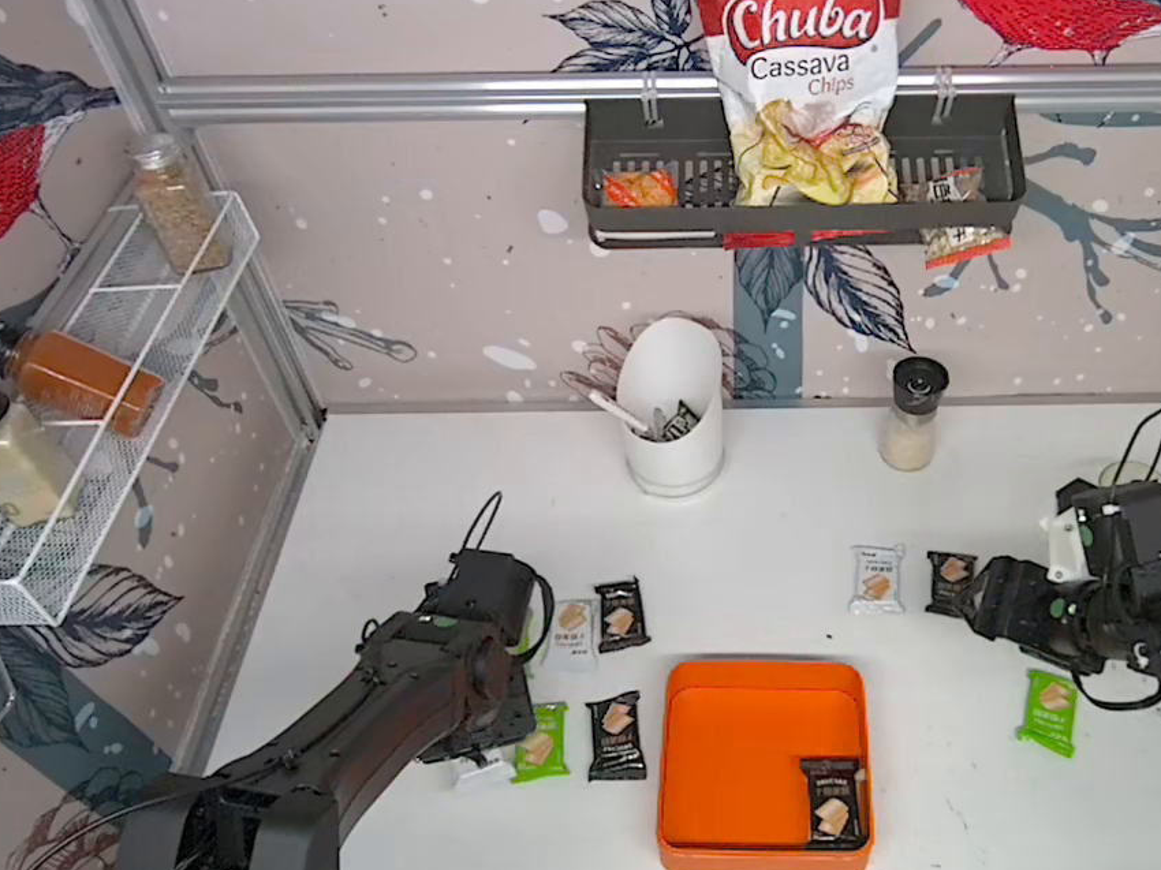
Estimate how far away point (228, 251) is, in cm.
91.6
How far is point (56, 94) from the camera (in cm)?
84.2
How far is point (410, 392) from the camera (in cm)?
125.8
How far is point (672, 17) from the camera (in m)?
0.929
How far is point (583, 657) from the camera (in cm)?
99.5
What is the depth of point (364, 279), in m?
1.134
